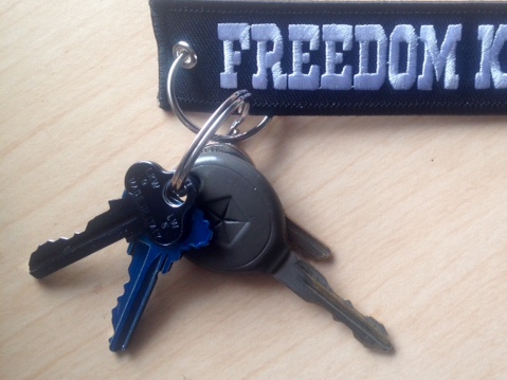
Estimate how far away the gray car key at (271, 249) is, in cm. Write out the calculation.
Opposite edges: (207, 145), (388, 353)
True size ≈ 7.8 cm
Size in pixels = √((388 − 207)² + (353 − 145)²) = 276 px
Focal length ≈ 680 px
Depth = focal length × true size ÷ size in pixels = 680 × 7.8 ÷ 276 = 19.2 cm
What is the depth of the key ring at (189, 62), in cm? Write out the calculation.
Opposite edges: (173, 46), (264, 128)
True size ≈ 3.4 cm
Size in pixels = √((264 − 173)² + (128 − 46)²) = 122 px
Depth = focal length × true size ÷ size in pixels = 680 × 3.4 ÷ 122 = 19.0 cm
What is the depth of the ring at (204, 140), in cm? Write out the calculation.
Opposite edges: (242, 90), (171, 186)
True size ≈ 3.2 cm
Size in pixels = √((242 − 171)² + (186 − 90)²) = 119 px
Depth = focal length × true size ÷ size in pixels = 680 × 3.2 ÷ 119 = 18.3 cm
